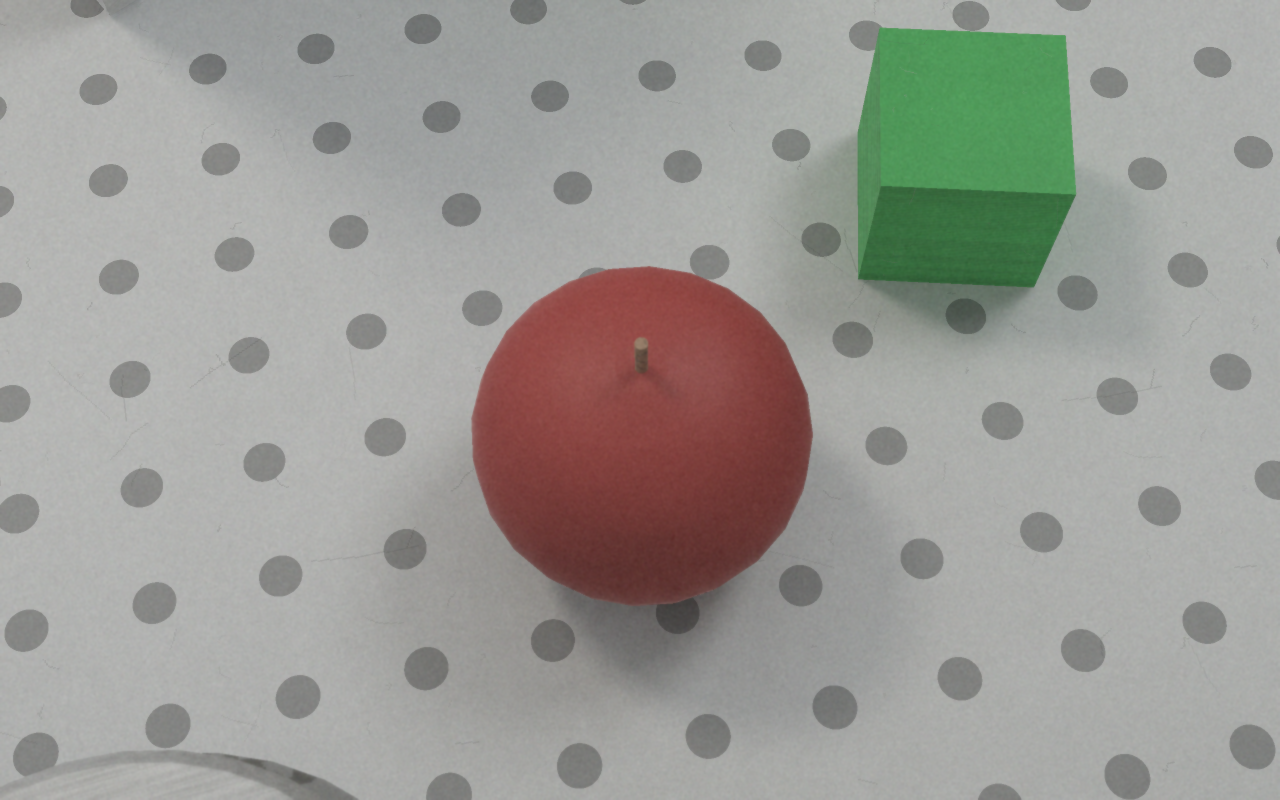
| the spot at (731, 568) / the block near (964, 157) distance | 0.105m. |
| the spot at (1234, 721) / the spot at (1054, 735) distance | 0.038m. |
| the spot at (620, 270) / the spot at (668, 401) distance | 0.036m. |
| the spot at (703, 286) / the spot at (107, 62) distance | 0.184m. |
| the spot at (1234, 721) z-depth | 0.344m. |
| more distant: the block near (964, 157) or the spot at (107, 62) | The spot at (107, 62). |
| depth at the spot at (1054, 735) | 0.343m. |
| range to the spot at (620, 270) | 0.329m. |
